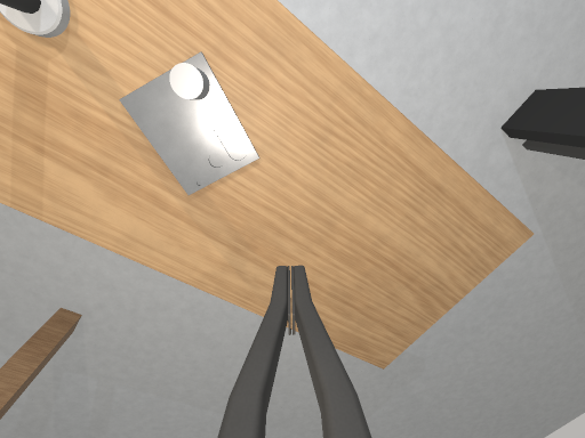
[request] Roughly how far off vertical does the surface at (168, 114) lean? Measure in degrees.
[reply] 90 degrees.
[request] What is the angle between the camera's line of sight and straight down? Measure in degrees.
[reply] 25 degrees.
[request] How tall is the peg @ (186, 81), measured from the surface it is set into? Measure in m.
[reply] 0.053 metres.
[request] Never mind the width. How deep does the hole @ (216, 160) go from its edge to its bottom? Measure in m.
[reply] 0.006 metres.
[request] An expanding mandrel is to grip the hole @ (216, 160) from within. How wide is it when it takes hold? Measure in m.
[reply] 0.028 metres.
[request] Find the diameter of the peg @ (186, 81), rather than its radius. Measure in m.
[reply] 0.049 metres.
